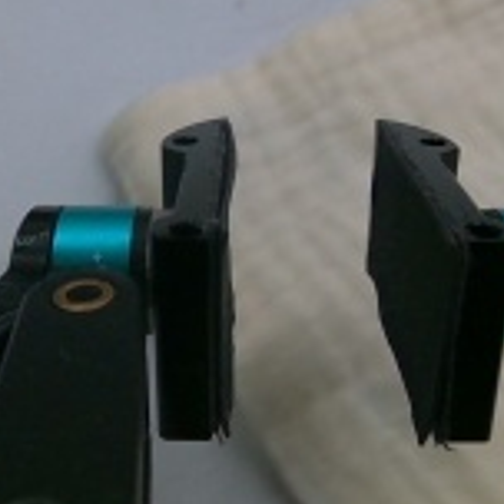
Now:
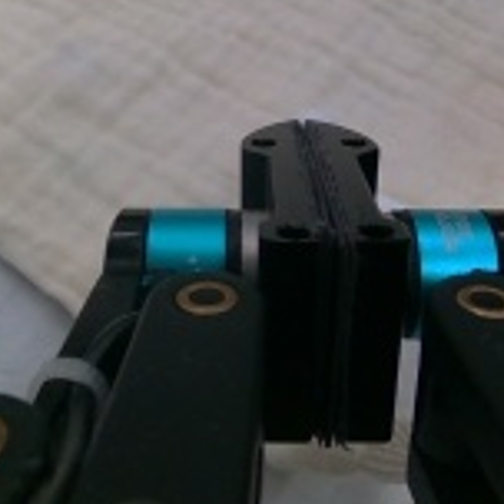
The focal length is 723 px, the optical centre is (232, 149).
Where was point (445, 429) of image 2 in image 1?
on the gripper
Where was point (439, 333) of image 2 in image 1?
on the gripper
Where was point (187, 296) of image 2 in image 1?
on the gripper
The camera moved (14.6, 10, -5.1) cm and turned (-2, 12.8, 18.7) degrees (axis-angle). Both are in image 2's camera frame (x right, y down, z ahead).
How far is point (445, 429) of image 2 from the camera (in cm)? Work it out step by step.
Same point in image 1: it moves with the camera, so can't triangulate
Depth ≈ 6.9 cm
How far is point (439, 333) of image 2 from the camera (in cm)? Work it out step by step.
Same point in image 1: it moves with the camera, so can't triangulate
Depth ≈ 6.9 cm
